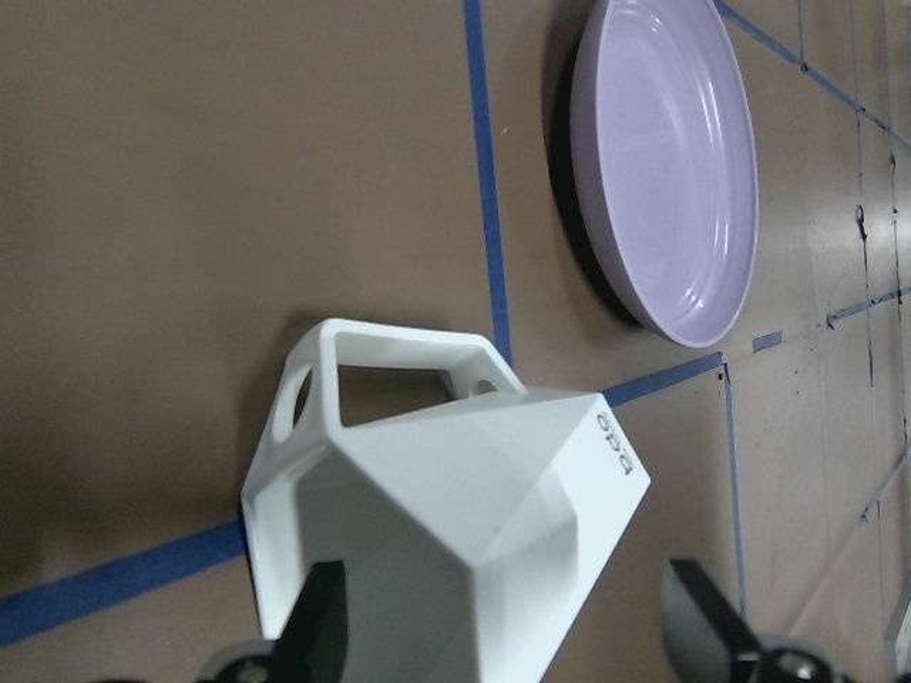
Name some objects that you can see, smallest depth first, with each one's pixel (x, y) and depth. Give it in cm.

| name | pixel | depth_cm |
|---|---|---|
| white plastic holder | [470, 534] | 13.6 |
| light purple plate | [662, 141] | 36.5 |

